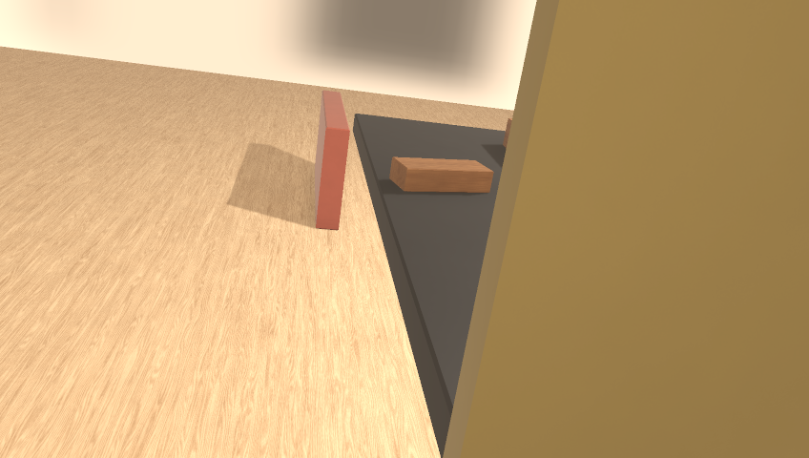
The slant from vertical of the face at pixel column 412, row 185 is 1 degree.
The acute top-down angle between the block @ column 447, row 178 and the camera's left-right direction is 22 degrees.
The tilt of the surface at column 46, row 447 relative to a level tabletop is 0 degrees.
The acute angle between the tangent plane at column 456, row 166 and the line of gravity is 88 degrees.
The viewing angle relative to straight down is 70 degrees.
